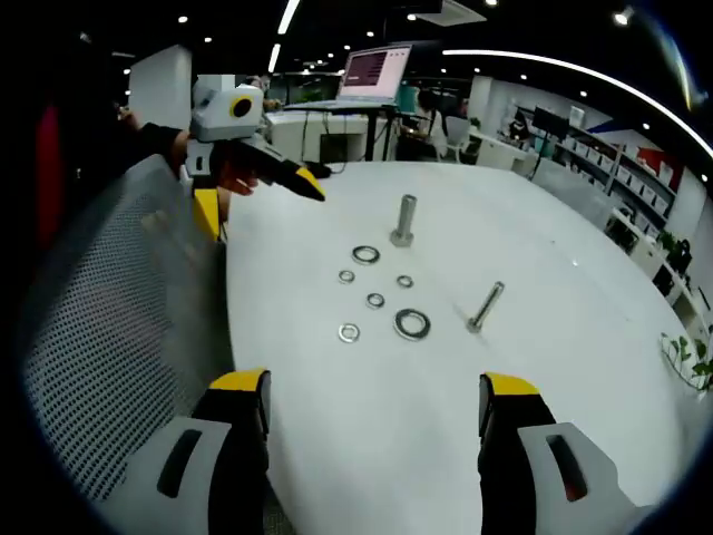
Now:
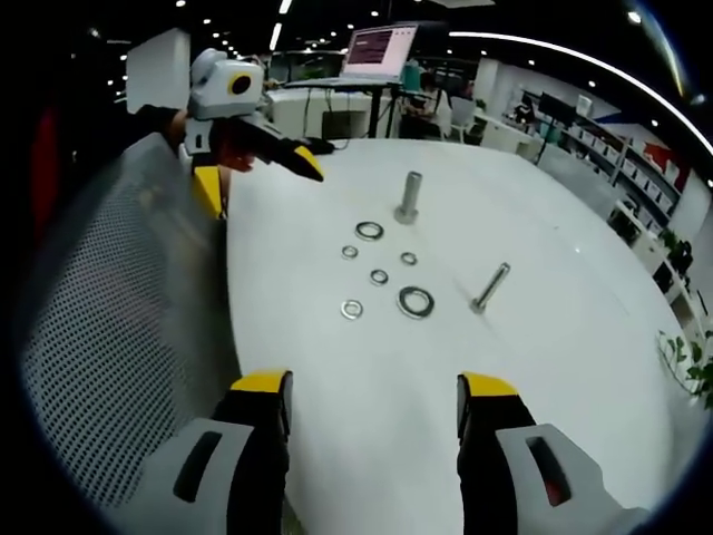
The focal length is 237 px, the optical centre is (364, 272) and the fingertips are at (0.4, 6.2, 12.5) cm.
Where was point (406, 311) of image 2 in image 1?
[402, 334]
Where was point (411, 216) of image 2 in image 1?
[407, 239]
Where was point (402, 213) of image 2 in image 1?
[398, 236]
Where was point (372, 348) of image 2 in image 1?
[369, 370]
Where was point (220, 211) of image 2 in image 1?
[218, 234]
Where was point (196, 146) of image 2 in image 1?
[197, 168]
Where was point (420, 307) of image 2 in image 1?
[416, 328]
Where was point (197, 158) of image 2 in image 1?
[197, 181]
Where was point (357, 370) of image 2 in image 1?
[354, 392]
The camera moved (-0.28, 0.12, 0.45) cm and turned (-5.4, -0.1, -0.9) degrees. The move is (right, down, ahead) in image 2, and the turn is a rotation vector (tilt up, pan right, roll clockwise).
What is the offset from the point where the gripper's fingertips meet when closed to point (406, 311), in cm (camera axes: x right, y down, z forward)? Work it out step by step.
Same point in image 1: (402, 334)
Lens distortion: small
With the camera's turn undone = (402, 334) rotated by (5.4, 0.1, 0.9) degrees = (401, 311)
Disparity in x = 401 - 406 = -5 px, too small to triangulate
Estimated depth: about 20.6 cm
Right of the camera = (x - centre x) * depth / focal length = (406 - 364) * 20.6 / 237 = 3.7 cm
Down from the camera = (y - centre y) * depth / focal length = (311 - 272) * 20.6 / 237 = 3.4 cm
From the fingertips = (right, down, depth) - fingertips = (3.7, 3.4, 20.6) - (0.4, 6.2, 12.5) = (3.3, -2.8, 8.1) cm
Between the fingers? no
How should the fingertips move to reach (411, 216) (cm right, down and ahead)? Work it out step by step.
Same point in image 1: (407, 239)
Lens distortion: small
With the camera's turn undone = (407, 239) rotated by (5.4, 0.1, 0.9) degrees = (409, 217)
Disparity in x = 409 - 411 = -2 px, too small to triangulate
Estimated depth: about 29.4 cm
Right of the camera: about 6.0 cm
Down from the camera: about -7.1 cm
From the fingertips = (right, down, depth) - fingertips = (6.0, -7.1, 29.4) - (0.4, 6.2, 12.5) = (5.6, -13.3, 16.9) cm
Between the fingers? no
